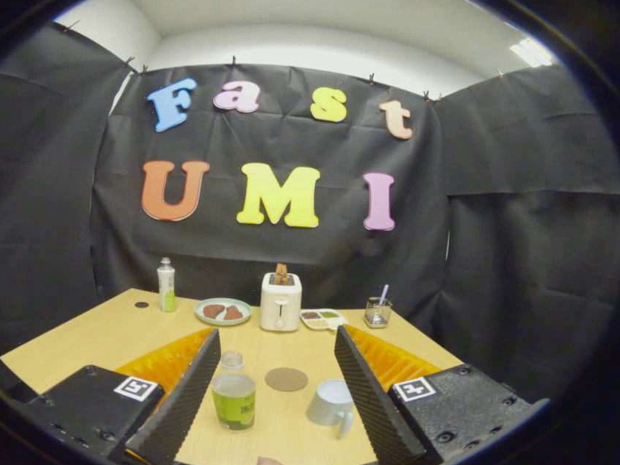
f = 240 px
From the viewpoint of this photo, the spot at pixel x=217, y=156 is 946 mm away.
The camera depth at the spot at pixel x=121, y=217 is 793 mm.
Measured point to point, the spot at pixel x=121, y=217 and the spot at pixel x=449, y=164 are 1664 mm apart.
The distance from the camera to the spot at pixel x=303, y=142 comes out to 1032 mm.
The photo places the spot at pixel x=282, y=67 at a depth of 1019 mm.
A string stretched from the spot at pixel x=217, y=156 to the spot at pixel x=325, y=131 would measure 532 mm.
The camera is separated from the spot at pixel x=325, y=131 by 1056 mm.
